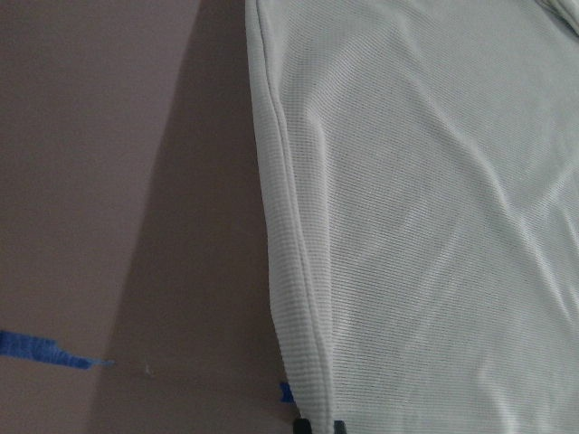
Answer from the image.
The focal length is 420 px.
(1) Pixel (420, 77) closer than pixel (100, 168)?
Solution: Nope
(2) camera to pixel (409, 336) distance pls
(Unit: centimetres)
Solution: 27.3
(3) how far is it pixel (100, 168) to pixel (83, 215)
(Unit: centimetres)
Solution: 2.4
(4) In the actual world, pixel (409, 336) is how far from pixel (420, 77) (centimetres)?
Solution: 17.3
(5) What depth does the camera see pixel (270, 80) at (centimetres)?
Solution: 22.2
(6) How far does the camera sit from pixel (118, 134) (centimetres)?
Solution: 20.4
